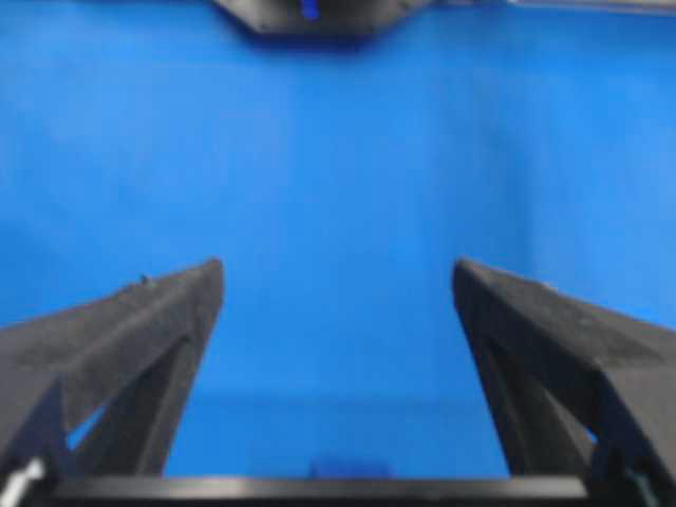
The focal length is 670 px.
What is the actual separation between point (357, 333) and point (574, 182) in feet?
0.589

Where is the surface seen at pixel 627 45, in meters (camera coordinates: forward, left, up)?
(0.503, -0.227, 0.153)

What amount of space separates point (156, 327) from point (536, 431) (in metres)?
0.073

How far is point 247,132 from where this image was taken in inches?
17.44

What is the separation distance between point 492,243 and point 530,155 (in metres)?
0.078

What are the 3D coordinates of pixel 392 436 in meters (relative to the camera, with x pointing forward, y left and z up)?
(0.339, -0.033, -0.095)

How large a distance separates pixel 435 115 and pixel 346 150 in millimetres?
70

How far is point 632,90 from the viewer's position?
1.574 ft

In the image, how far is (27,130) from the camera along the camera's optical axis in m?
0.438

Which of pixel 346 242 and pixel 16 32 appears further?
pixel 16 32

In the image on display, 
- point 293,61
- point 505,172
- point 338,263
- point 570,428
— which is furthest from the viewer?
point 293,61

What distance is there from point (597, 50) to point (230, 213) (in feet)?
0.998

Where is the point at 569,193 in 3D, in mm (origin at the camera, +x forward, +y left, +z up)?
(427, -155, 35)

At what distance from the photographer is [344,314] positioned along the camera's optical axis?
374mm

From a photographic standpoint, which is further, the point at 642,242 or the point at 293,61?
the point at 293,61

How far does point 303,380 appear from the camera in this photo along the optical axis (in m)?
0.352

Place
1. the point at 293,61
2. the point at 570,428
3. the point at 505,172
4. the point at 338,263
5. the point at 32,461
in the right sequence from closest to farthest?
the point at 32,461, the point at 570,428, the point at 338,263, the point at 505,172, the point at 293,61

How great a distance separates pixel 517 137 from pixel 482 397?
0.188 m

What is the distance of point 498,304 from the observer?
0.428 ft

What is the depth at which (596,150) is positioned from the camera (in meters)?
0.447

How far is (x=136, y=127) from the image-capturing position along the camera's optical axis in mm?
443

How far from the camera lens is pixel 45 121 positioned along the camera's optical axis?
1.451ft
